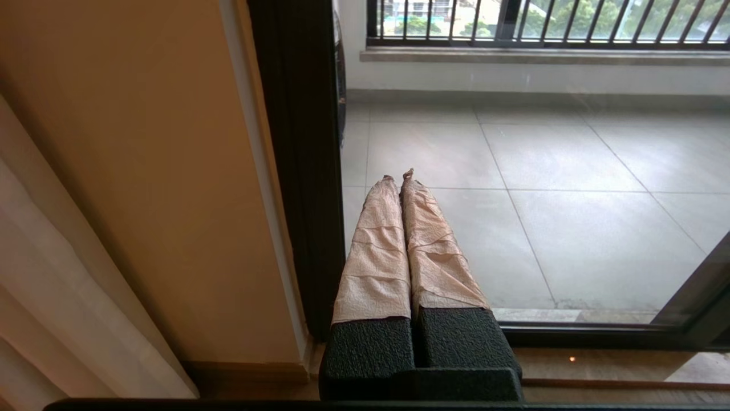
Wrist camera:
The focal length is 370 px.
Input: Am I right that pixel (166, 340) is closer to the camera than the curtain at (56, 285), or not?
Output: Nope
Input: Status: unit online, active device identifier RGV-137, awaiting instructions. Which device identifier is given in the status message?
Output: The device identifier given is RGV-137.
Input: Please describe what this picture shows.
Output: The picture shows a gripper with two tape-wrapped fingers in front of a glass door, beyond which lies a tiled balcony with a railing, while a wall and a pale curtain stand on the left.
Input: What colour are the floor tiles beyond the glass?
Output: The floor tiles beyond the glass are grey.
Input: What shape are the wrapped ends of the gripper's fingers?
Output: Tapered, narrowing to a point.
